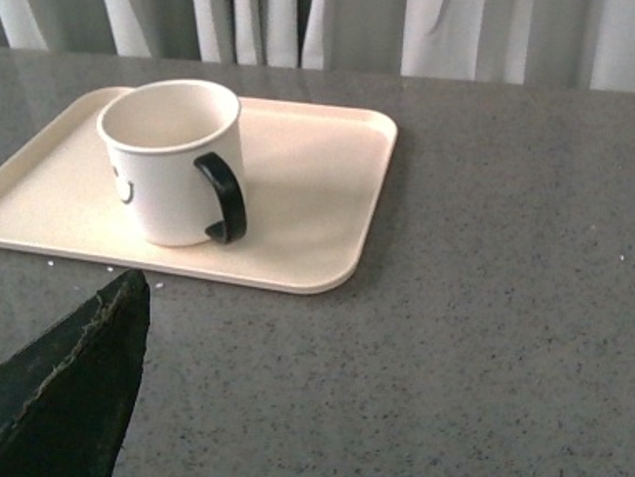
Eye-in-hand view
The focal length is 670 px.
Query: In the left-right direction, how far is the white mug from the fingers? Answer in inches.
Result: 5.6 in left
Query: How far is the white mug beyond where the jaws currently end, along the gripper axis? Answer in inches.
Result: 11.1 in
